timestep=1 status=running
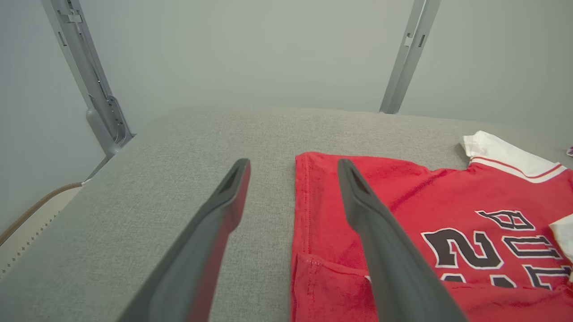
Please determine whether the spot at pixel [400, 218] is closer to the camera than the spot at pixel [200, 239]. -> No.
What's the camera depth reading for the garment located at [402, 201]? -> 0.255 metres.
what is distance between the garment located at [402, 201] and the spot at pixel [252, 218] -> My estimate is 0.176 metres.
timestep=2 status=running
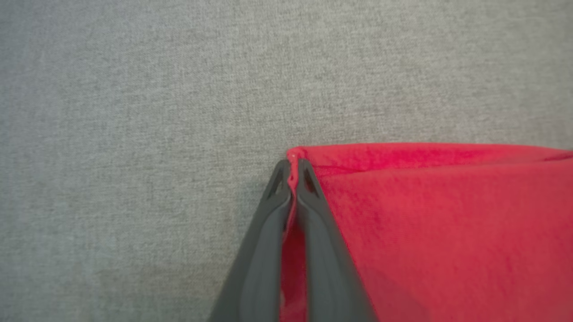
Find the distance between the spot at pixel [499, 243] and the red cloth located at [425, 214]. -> ~0.034 metres
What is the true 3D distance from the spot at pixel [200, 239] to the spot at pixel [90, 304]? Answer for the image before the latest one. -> I get 0.198 metres.
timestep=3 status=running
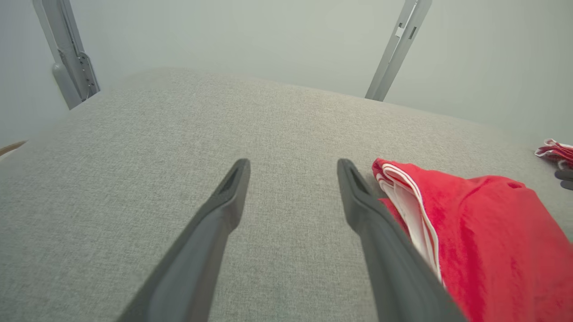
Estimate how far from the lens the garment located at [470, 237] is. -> Approximately 0.180 metres.
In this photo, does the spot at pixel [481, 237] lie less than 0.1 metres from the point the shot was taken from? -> No.
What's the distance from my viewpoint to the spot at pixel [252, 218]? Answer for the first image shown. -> 0.237 metres or so.
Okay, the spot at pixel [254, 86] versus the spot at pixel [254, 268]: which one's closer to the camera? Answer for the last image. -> The nearer one is the spot at pixel [254, 268].
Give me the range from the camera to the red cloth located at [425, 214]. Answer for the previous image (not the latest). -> The red cloth located at [425, 214] sits about 0.089 metres away.
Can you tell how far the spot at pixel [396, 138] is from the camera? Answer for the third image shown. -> 0.337 metres or so.
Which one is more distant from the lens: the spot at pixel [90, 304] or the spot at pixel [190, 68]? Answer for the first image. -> The spot at pixel [190, 68] lies farther out.
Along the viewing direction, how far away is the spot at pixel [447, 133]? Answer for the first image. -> 0.413 metres.
